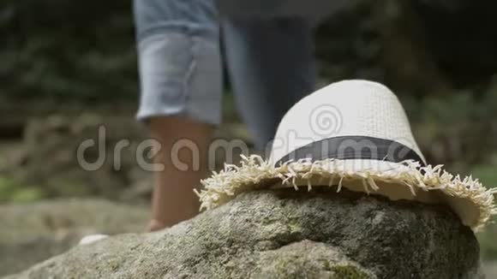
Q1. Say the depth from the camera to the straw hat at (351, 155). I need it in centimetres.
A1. about 108.2 cm

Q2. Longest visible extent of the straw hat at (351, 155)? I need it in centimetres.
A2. about 32.0 cm

